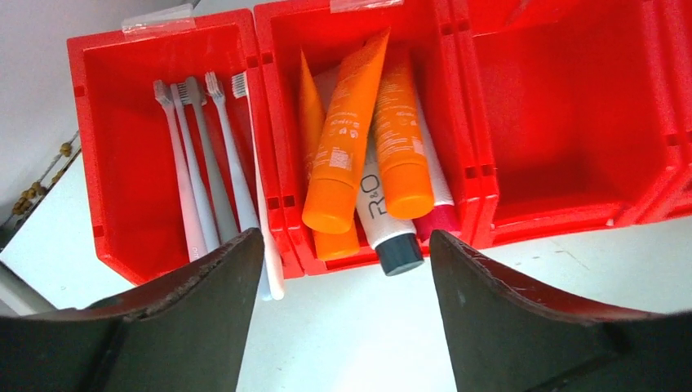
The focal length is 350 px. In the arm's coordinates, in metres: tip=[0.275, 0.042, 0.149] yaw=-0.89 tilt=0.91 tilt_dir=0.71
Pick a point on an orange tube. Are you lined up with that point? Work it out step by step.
Orange tube: at (339, 157)
Going straight down, the gripper lands at: (348, 233)
Gap right in the picture ≈ -0.005 m
Gap up in the picture ≈ 0.044 m
Picture right, in the arm's axes = (cos(yaw), sin(yaw)) = (cos(-0.89), sin(-0.89)) = (0.629, -0.777)
Picture up, in the arm's axes = (-sin(yaw), cos(yaw)) = (0.777, 0.629)
Move = gap right × picture right + gap up × picture up = -0.005 × (0.629, -0.777) + 0.044 × (0.777, 0.629) = (0.031, 0.032) m
Goal = tip + move = (0.275, 0.042) + (0.031, 0.032) = (0.306, 0.074) m
Distance to move = √(0.031² + 0.032²) = 0.045 m
Lined up (within 0.02 m)? 0.045 ≥ 0.02, so no
